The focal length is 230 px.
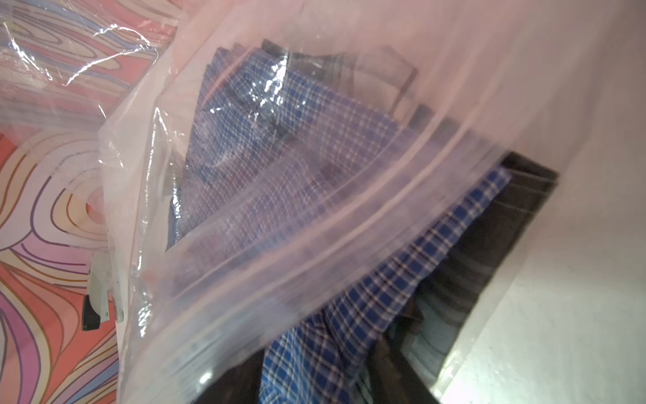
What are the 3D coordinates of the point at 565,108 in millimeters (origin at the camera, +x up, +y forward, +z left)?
(36, 93, -103)

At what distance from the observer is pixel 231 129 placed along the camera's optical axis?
0.530 ft

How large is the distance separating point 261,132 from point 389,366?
0.421ft

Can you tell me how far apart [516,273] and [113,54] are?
1.742 ft

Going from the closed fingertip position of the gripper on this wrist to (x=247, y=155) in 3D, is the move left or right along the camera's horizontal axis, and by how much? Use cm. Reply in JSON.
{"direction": "left", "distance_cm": 4.6}

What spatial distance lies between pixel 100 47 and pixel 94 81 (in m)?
0.101

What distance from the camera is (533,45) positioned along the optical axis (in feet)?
0.315

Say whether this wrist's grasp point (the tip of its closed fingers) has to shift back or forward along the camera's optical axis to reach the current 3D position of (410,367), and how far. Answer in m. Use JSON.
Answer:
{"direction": "back", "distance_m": 0.027}

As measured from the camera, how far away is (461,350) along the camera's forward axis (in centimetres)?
12.1

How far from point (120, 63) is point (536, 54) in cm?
50.9

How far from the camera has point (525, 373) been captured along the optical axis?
10.6 cm

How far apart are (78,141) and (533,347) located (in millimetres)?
842

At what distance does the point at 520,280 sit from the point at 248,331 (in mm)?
124

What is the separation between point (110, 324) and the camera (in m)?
0.555

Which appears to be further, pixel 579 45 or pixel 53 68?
pixel 53 68

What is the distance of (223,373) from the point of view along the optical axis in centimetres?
7.1

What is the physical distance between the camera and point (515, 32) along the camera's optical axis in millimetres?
99

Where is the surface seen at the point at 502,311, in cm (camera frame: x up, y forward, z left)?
(-5.0, 11.1, -9.2)

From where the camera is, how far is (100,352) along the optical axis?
0.534 meters

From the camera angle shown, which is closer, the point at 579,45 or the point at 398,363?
the point at 398,363

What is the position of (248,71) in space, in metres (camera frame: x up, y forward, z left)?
(0.083, 0.155, 0.046)

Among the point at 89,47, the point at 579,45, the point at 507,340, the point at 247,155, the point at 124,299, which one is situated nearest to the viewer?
the point at 579,45

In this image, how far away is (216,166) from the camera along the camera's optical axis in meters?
0.173

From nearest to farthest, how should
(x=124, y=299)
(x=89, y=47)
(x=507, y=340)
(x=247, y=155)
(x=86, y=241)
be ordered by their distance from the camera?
(x=507, y=340), (x=247, y=155), (x=89, y=47), (x=124, y=299), (x=86, y=241)

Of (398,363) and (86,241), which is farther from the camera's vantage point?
(86,241)

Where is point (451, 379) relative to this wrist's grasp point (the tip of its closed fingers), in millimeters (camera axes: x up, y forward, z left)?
(-41, 29, -74)

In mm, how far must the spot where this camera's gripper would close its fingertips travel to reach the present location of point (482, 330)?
88
